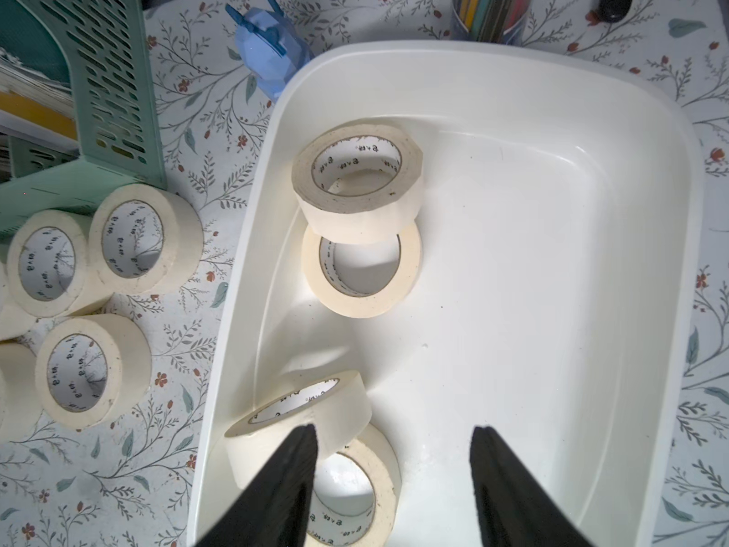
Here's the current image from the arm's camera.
What about the white plastic tub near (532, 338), within 10 cm of the jaw tips?
A) Yes
B) No
B
What about the art tape roll near (356, 172), within 37 cm of the jaw tips?
A) No
B) Yes
B
